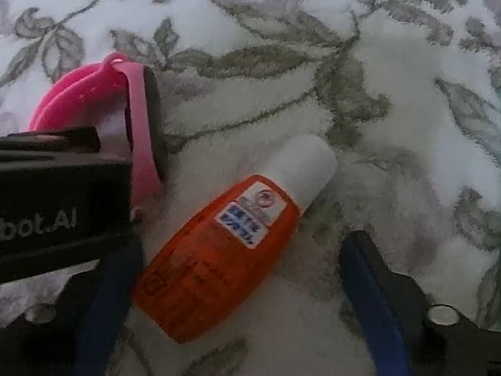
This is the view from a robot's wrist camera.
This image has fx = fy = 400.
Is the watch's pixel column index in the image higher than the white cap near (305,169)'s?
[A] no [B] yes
A

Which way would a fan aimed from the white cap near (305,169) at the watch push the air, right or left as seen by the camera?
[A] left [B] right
A

